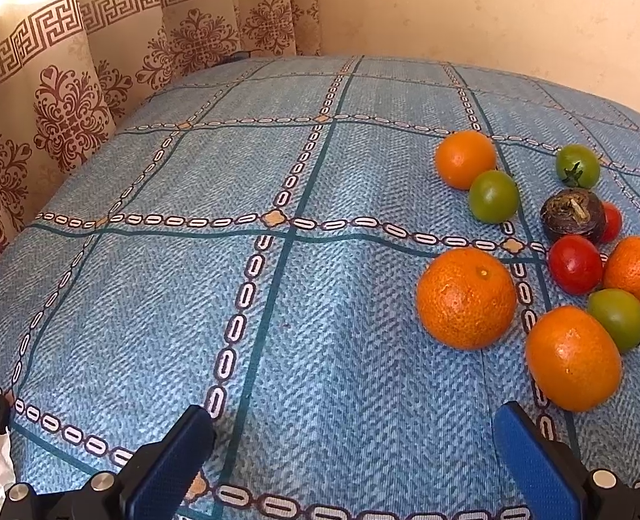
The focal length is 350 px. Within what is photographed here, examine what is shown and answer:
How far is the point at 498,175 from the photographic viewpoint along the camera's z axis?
0.164 meters

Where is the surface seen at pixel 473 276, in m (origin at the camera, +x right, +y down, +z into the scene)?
(0.053, 0.005, 0.113)

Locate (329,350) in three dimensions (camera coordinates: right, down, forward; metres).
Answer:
(0.003, 0.033, 0.126)

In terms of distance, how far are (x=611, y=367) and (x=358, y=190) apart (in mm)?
154

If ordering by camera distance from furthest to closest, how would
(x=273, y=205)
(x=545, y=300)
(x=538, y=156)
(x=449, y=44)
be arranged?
(x=449, y=44), (x=538, y=156), (x=273, y=205), (x=545, y=300)

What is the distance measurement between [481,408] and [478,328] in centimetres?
3.0

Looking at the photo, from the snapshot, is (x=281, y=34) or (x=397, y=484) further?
(x=281, y=34)

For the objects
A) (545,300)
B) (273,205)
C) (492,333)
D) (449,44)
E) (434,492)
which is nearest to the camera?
(434,492)

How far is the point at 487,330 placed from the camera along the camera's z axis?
10.9 centimetres

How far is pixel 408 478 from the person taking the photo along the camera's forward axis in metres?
0.094

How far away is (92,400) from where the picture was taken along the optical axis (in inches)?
4.62

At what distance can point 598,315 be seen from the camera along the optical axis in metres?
0.113

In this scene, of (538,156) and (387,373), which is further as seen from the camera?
(538,156)

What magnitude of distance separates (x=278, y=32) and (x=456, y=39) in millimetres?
575

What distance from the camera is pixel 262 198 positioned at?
194 mm

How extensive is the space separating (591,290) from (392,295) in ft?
0.333

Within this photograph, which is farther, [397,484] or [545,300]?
[545,300]

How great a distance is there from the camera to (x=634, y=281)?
111 mm

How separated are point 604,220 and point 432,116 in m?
0.174

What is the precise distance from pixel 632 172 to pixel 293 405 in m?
0.339

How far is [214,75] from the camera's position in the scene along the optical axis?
1.335 feet

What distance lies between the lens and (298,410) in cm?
11.1

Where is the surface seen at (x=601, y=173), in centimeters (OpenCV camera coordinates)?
(22.9, -8.3, 21.4)
